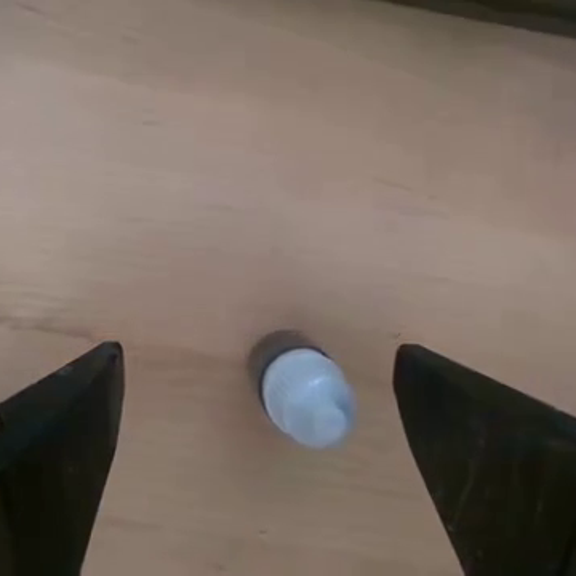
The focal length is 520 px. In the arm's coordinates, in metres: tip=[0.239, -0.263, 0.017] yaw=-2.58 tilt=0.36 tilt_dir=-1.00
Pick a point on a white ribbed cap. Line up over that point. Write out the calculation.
White ribbed cap: at (306, 389)
Where the gripper would land: (269, 375)
Gap right in the picture ≈ 0.007 m
Gap up in the picture ≈ -0.001 m
Picture right, in the arm's axes = (cos(yaw), sin(yaw)) = (cos(-2.58), sin(-2.58)) = (-0.846, -0.533)
Picture up, in the arm's axes = (-sin(yaw), cos(yaw)) = (0.533, -0.846)
Move = gap right × picture right + gap up × picture up = 0.007 × (-0.846, -0.533) + (-0.001) × (0.533, -0.846) = (-0.006, -0.003) m
New position = tip + move = (0.239, -0.263) + (-0.006, -0.003) = (0.233, -0.266) m
Length of the move = √((-0.006)² + (-0.003)²) = 0.007 m
Lined up to begin with (within 0.02 m)? 0.007 < 0.02, so yes
